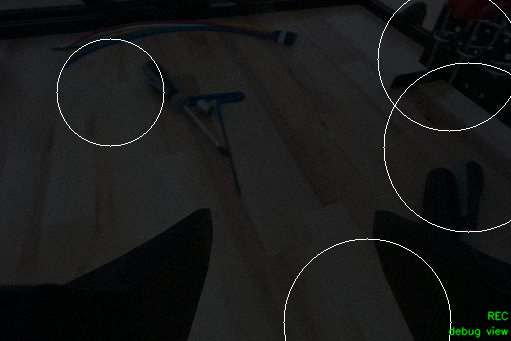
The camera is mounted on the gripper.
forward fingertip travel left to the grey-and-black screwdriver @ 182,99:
29.2 centimeters
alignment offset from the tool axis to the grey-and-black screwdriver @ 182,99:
left 11.6 centimeters, then up 0.8 centimeters
